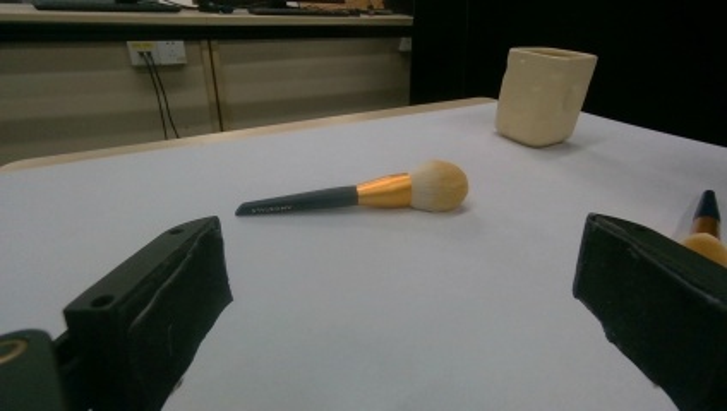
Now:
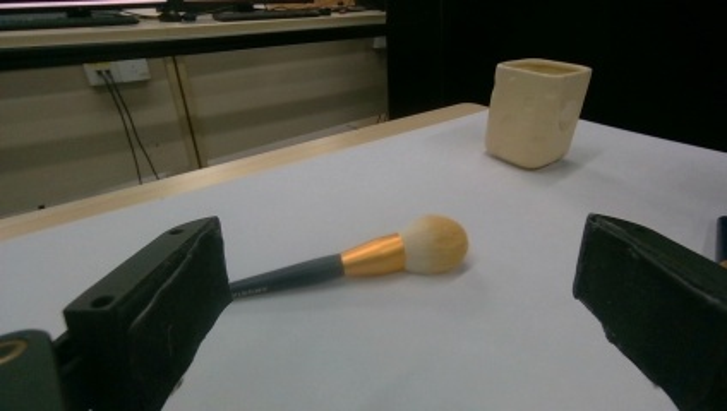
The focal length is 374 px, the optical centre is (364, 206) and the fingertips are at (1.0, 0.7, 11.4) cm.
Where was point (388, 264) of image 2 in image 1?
[396, 199]
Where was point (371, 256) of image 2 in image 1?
[382, 189]
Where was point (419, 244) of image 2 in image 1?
[424, 181]
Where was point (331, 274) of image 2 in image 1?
[346, 202]
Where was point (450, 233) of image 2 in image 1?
[453, 174]
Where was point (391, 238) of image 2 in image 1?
[401, 176]
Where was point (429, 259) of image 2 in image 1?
[432, 195]
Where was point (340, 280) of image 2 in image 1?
[354, 208]
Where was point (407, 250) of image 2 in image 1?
[413, 187]
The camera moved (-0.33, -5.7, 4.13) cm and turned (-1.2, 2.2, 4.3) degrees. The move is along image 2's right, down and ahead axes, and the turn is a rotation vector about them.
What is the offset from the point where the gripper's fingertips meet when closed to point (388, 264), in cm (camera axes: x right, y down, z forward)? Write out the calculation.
In image 1: (396, 199)
Lens distortion: small
Corrected for the turn = (396, 199) rotated by (1.2, -2.2, -4.3) degrees = (381, 189)
Shift in y = 189 - 264 = -75 px
Pixels from centre = 189 - 206 = -17 px
Depth = (focal length · move down - pixels from centre · move ahead) / shift = (374 · (-5.7) - (-17) · 4.13) / (-75) = (-2131.8 - (-70.21)) / (-75) = -2061.59 / (-75) = 27.5 cm
Right of the camera = (x - centre x) · depth / focal length = (388 - 364) · 27.5 / 374 = 1.8 cm
Down from the camera = (y - centre y) · depth / focal length = (264 - 206) · 27.5 / 374 = 4.3 cm
From the fingertips = (right, down, depth) - fingertips = (1.8, 4.3, 27.5) - (1.0, 0.7, 11.4) = (0.8, 3.6, 16.1) cm
Would the fingertips close on that exact spot? no
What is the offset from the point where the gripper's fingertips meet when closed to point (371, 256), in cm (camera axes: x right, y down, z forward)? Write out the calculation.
In image 1: (382, 189)
Lens distortion: small
Corrected for the turn = (382, 189) rotated by (1.2, -2.2, -4.3) degrees = (366, 180)
Shift in y = 180 - 256 = -76 px
Pixels from centre = 180 - 206 = -26 px
Depth = (focal length · move down - pixels from centre · move ahead) / shift = (374 · (-5.7) - (-26) · 4.13) / (-76) = (-2131.8 - (-107.38)) / (-76) = -2024.42 / (-76) = 26.6 cm
Right of the camera = (x - centre x) · depth / focal length = (371 - 364) · 26.6 / 374 = 0.5 cm
Down from the camera = (y - centre y) · depth / focal length = (256 - 206) · 26.6 / 374 = 3.6 cm
From the fingertips = (right, down, depth) - fingertips = (0.5, 3.6, 26.6) - (1.0, 0.7, 11.4) = (-0.5, 2.9, 15.2) cm
Would the fingertips close on that exact spot? no
